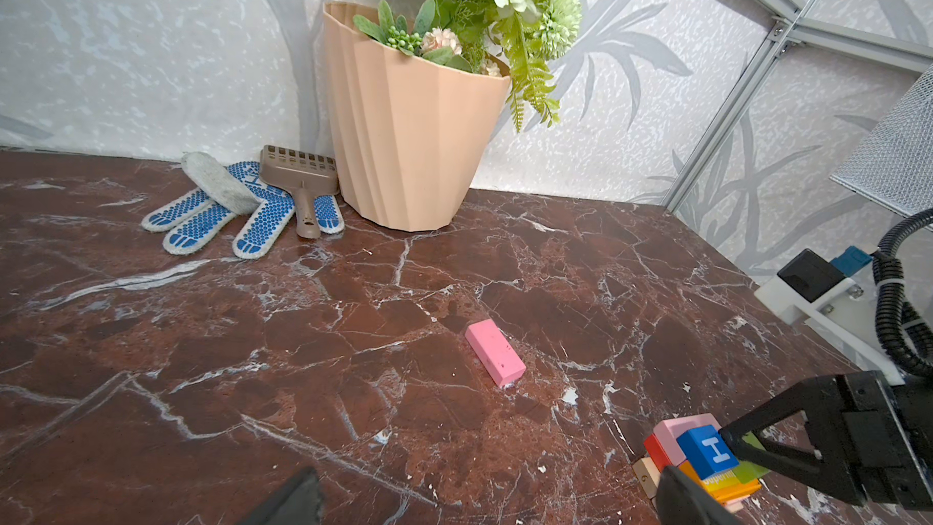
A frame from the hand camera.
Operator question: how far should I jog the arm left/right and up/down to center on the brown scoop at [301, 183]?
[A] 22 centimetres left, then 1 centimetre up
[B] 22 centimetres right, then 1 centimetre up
A
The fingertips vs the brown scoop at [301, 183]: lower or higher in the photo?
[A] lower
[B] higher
A
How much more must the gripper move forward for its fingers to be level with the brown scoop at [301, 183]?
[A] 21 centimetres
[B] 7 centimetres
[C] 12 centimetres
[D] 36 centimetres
D
